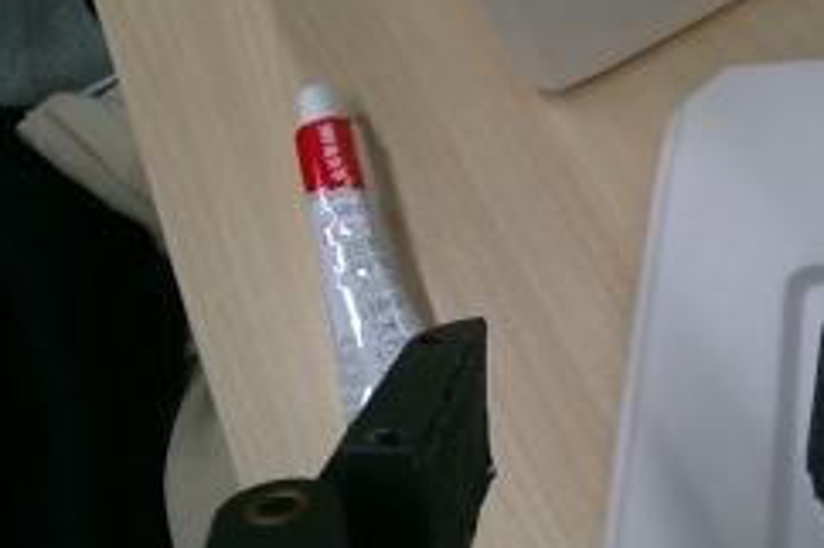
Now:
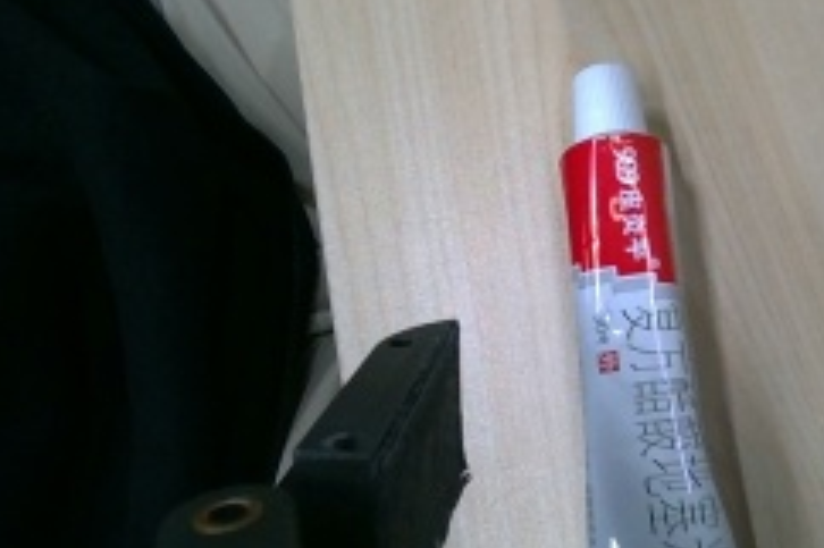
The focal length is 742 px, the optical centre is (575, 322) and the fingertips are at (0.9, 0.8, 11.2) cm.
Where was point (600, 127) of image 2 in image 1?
[314, 116]
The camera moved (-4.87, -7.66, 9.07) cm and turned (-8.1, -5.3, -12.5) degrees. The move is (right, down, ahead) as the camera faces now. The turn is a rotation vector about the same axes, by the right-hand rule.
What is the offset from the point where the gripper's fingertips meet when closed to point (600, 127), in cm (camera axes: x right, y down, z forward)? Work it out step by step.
Match in image 1: (314, 116)
Lens distortion: small
Without the rotation = (314, 116) rotated by (8.1, 5.3, 12.5) degrees = (440, -42)
Shift in y = -42 - 127 = -169 px
Pixels from centre = -42 - 322 = -364 px
Depth = (focal length × move down - pixels from centre × move ahead) / shift = (742 × (-7.66) - (-364) × 9.07) / (-169) = (-5683.72 - (-3301.48)) / (-169) = -2382.24 / (-169) = 14.1 cm
Right of the camera = (x - centre x) × depth / focal length = (600 - 575) × 14.1 / 742 = 0.5 cm
Down from the camera = (y - centre y) × depth / focal length = (127 - 322) × 14.1 / 742 = -3.7 cm
From the fingertips = (right, down, depth) - fingertips = (0.5, -3.7, 14.1) - (0.9, 0.8, 11.2) = (-0.4, -4.5, 2.9) cm
Would closing now pinch that exact spot? no
